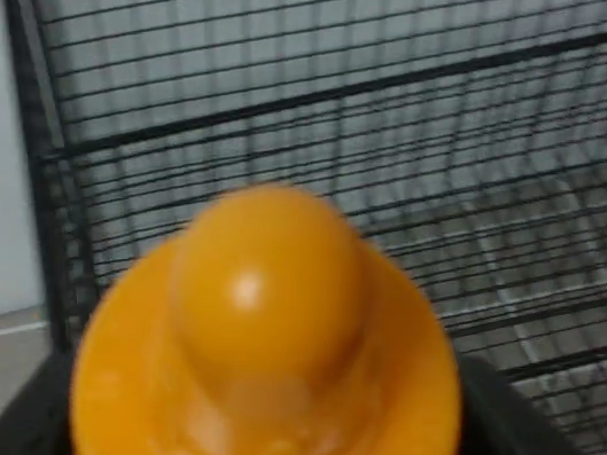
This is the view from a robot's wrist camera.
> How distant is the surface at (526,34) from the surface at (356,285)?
36.0 cm
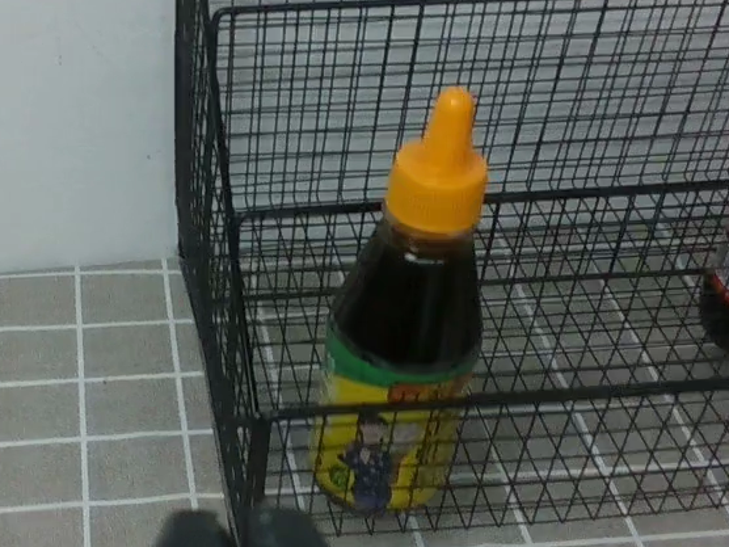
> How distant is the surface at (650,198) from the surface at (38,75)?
35.2 cm
